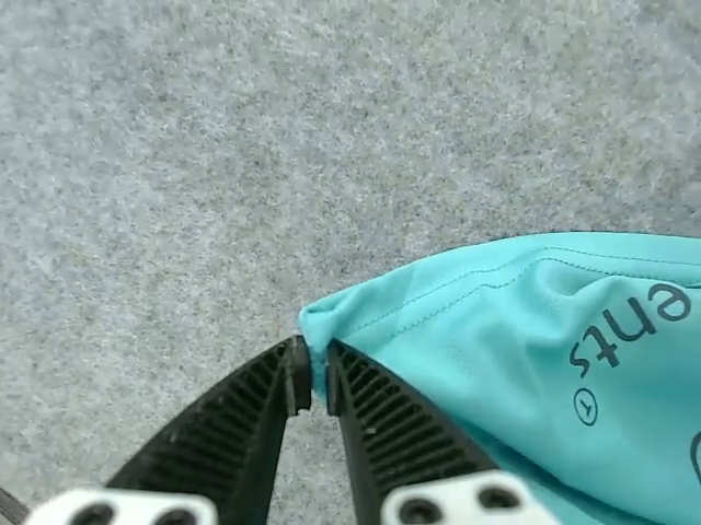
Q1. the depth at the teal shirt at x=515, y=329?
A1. approximately 149 mm

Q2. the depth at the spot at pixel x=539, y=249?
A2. approximately 159 mm

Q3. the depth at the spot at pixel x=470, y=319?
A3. approximately 152 mm

